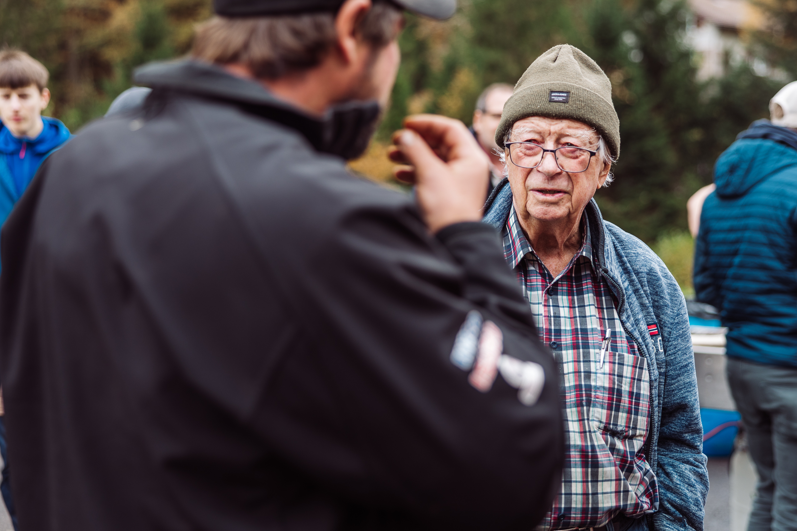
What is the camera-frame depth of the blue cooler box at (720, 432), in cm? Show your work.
Edge pixels: (719, 409), (719, 457)
True size across the view ≈ 31.8 cm
Size in pixels = 457 - 409 = 48 px
Focal length ≈ 810 px
Depth = focal length · true size / size in pixels = 810 · 31.8 / 48 = 536.6 cm
